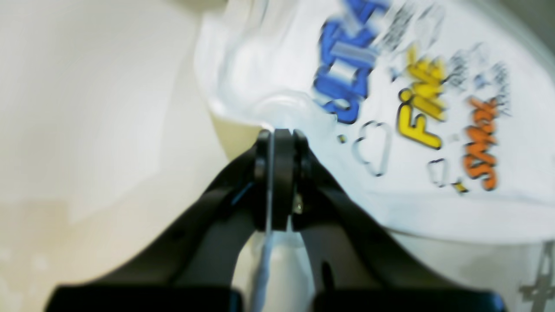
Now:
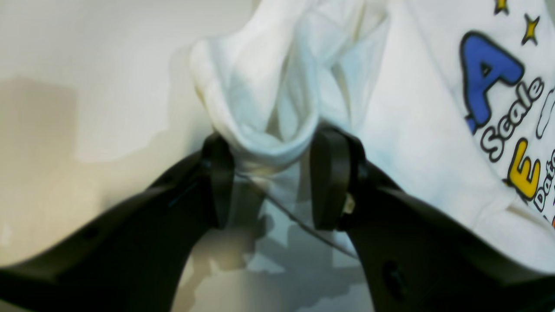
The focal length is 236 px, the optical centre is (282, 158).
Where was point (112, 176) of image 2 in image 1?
[137, 202]
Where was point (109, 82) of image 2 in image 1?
[133, 154]
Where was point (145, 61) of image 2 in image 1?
[149, 140]
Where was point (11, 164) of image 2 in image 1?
[86, 204]
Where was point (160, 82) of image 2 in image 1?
[158, 148]
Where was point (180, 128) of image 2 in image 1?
[171, 171]
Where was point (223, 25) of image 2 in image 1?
[188, 114]
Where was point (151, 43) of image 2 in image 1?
[152, 130]
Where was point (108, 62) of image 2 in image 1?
[131, 144]
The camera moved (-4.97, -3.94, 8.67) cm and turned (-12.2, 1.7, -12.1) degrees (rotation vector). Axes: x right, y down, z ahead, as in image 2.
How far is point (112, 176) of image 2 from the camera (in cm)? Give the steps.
In image 1: (137, 202)
Lens distortion: small
With the camera's turn undone = (137, 202) rotated by (12.2, -1.7, 12.1) degrees = (127, 119)
Parallax in y = 119 − 176 = -57 px
Pixels from centre = 119 − 158 = -39 px
Depth = (focal length × move down − pixels from centre × move ahead) ÷ parallax = (236 × (-3.94) − (-39) × 8.67) ÷ (-57) = (-929.84 − (-338.13)) ÷ (-57) = -591.71 ÷ (-57) = 10.4 cm
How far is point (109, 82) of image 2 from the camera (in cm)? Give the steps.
In image 1: (133, 154)
Lens distortion: small
With the camera's turn undone = (133, 154) rotated by (12.2, -1.7, 12.1) degrees = (126, 68)
Parallax in x = 126 − 109 = 17 px
Pixels from centre = 126 − 282 = -156 px
Depth = (focal length × move right − pixels from centre × move ahead) ÷ parallax = (236 × (-4.97) − (-156) × 8.67) ÷ 17 = (-1172.92 − (-1352.52)) ÷ 17 = 179.6 ÷ 17 = 10.6 cm
